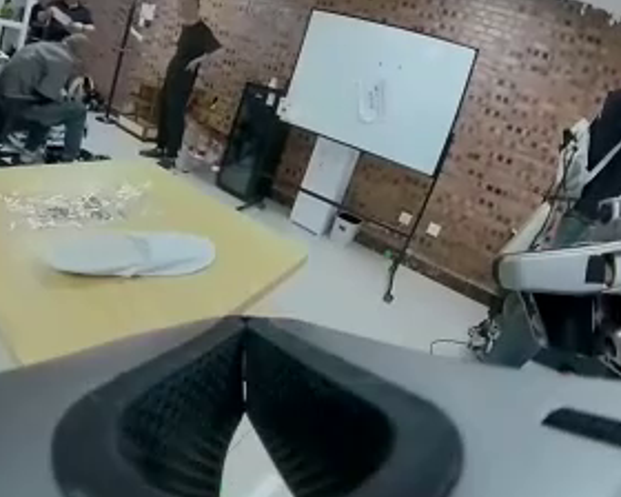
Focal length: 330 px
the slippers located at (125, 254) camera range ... 0.490 metres.
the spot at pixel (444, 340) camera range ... 2.166 metres.
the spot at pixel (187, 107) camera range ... 2.895 metres.
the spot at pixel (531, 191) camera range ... 2.478 metres.
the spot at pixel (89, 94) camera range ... 3.773 metres.
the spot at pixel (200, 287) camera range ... 0.536 metres.
